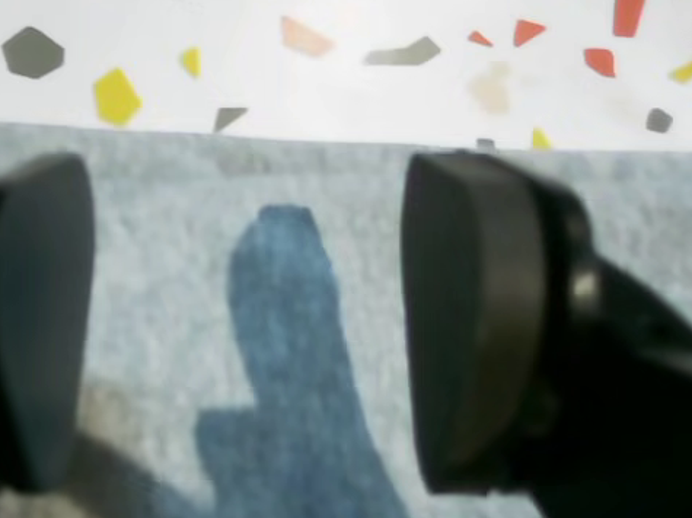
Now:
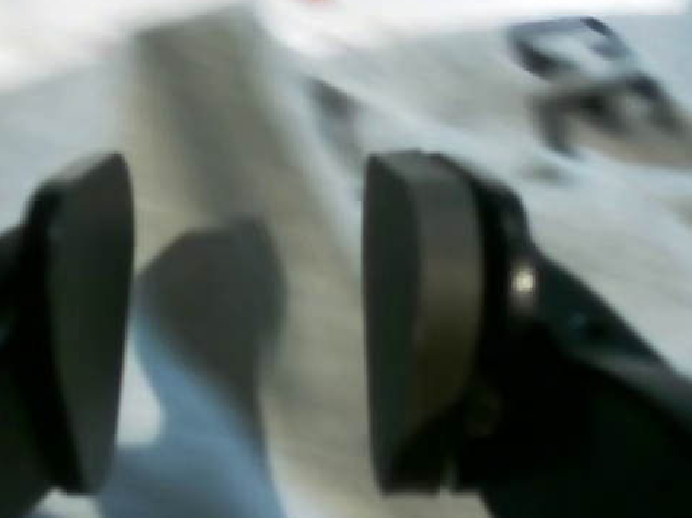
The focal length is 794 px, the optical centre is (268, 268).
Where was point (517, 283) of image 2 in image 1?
on the gripper
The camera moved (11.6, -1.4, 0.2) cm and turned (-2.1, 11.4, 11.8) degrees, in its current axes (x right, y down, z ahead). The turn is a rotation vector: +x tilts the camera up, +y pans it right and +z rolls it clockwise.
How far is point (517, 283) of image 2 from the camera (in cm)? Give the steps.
Same point in image 1: it moves with the camera, so can't triangulate
Depth ≈ 8.6 cm
